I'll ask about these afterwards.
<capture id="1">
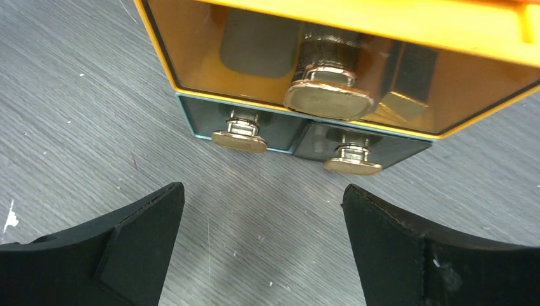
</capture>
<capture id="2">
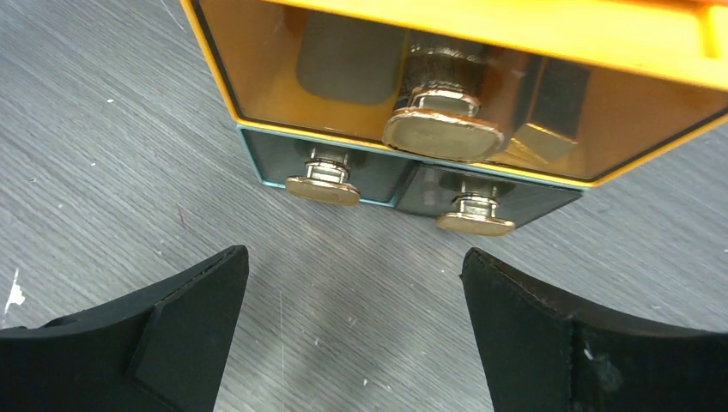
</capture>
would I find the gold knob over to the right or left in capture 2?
right
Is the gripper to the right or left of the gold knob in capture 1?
left
